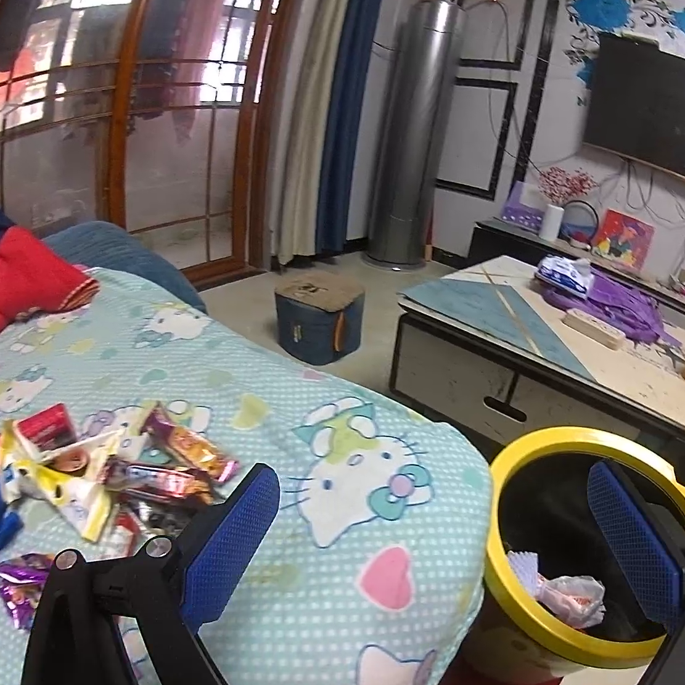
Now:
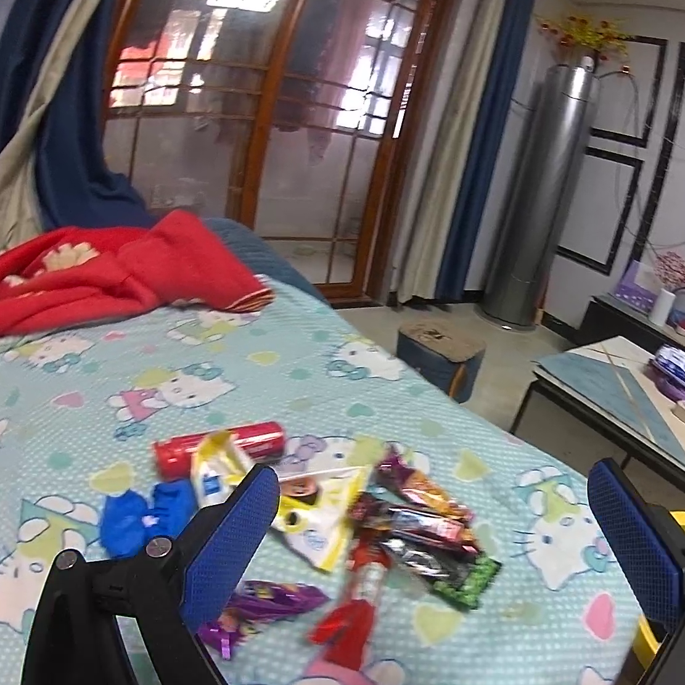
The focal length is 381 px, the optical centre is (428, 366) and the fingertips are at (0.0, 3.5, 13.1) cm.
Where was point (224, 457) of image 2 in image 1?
[18, 446]
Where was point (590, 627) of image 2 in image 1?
[370, 593]
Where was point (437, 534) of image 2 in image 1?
[161, 489]
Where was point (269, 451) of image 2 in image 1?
[56, 433]
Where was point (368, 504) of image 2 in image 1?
[111, 466]
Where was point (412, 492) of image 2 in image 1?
[174, 449]
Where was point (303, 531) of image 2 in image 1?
[68, 502]
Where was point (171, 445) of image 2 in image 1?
out of view
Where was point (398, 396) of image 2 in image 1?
[194, 353]
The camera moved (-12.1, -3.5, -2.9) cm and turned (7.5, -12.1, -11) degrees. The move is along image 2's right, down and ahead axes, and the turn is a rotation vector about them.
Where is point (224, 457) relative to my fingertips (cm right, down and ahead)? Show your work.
In image 1: (18, 446)
Lens distortion: too large to triangulate
Estimated depth ≈ 21.2 cm
Right of the camera ≈ -13.0 cm
Down from the camera ≈ 5.8 cm
Offset = (right, down, depth) − fingertips = (-13.0, 5.8, 21.2) − (0.0, 3.5, 13.1) = (-13.0, 2.3, 8.1) cm
Between the fingers? no
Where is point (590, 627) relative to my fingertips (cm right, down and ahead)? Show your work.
In image 1: (370, 593)
Lens distortion: too large to triangulate
Estimated depth ≈ 18.2 cm
Right of the camera ≈ 10.3 cm
Down from the camera ≈ 16.6 cm
Offset = (right, down, depth) − fingertips = (10.3, 16.6, 18.2) − (0.0, 3.5, 13.1) = (10.3, 13.1, 5.1) cm
Between the fingers? no
